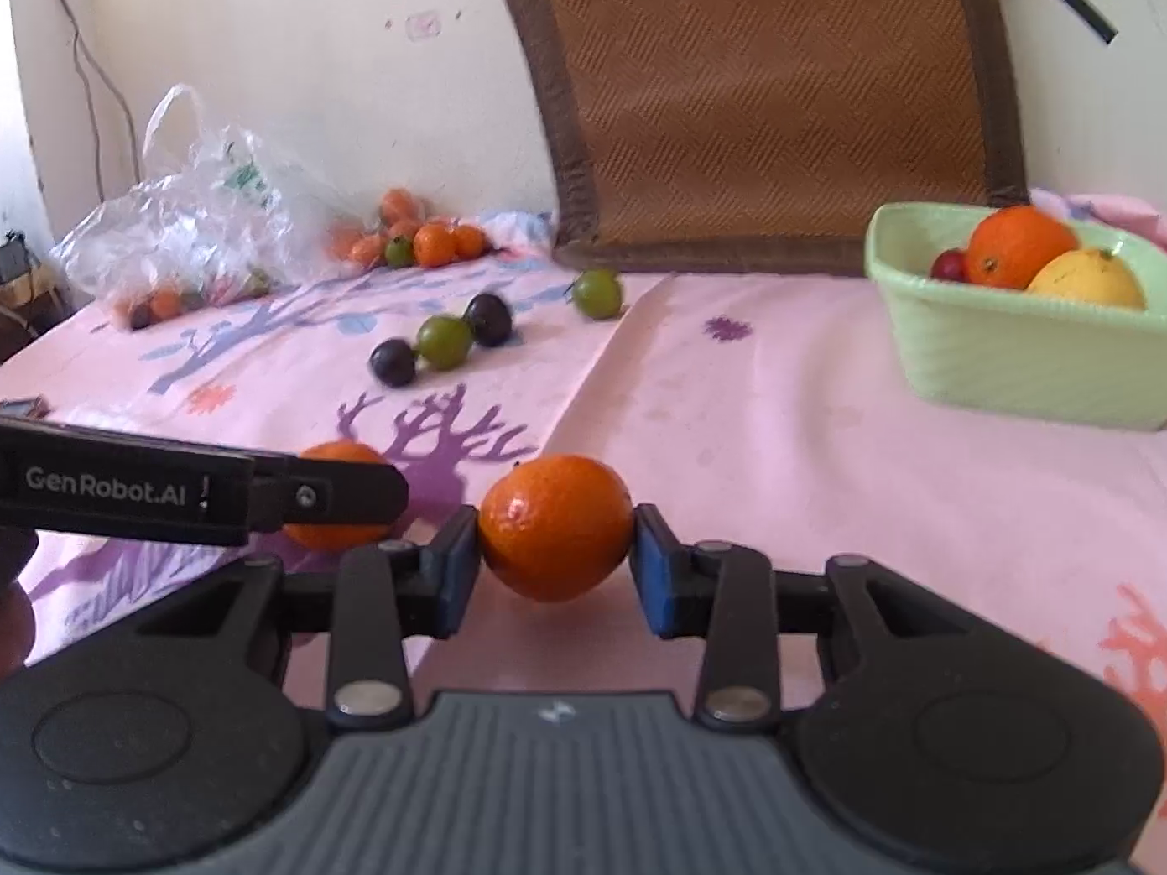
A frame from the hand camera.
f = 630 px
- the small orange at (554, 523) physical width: 3.2 centimeters
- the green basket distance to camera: 19.0 centimeters
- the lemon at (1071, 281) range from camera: 18.4 centimeters
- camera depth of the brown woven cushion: 40.3 centimeters
